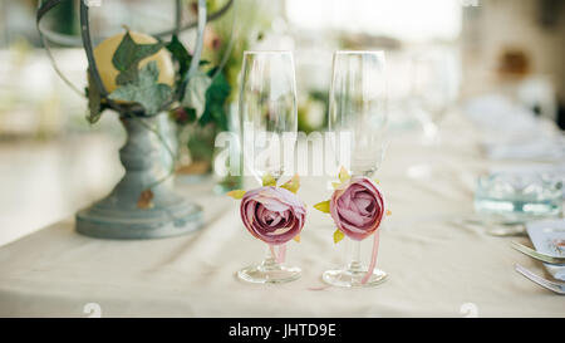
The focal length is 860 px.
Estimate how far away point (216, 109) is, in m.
1.18
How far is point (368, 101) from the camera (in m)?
0.82
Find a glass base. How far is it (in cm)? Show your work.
Pixel: (353, 278)
Endpoints: (322, 278), (386, 278)
Size in pixels = 386 - 322 = 64 px
Physical size ≈ 6.3 cm
Depth = focal length * physical size / size in pixels = 860 * 6.3 / 64 = 84.7 cm
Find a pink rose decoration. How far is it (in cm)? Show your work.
Pixel: (273, 214)
Endpoints: (241, 204), (303, 224)
Size in pixels = sqrt((303 - 241)^2 + (224 - 204)^2) = 65 px
Physical size ≈ 6.1 cm
Depth = focal length * physical size / size in pixels = 860 * 6.1 / 65 = 80.7 cm
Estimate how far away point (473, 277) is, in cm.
85.2
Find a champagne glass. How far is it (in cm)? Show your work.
Pixel: (358, 137)
Endpoints: (353, 285), (360, 52)
Size in pixels = sqrt((360 - 353)^2 + (285 - 52)^2) = 233 px
Physical size ≈ 22.4 cm
Depth = focal length * physical size / size in pixels = 860 * 22.4 / 233 = 82.7 cm
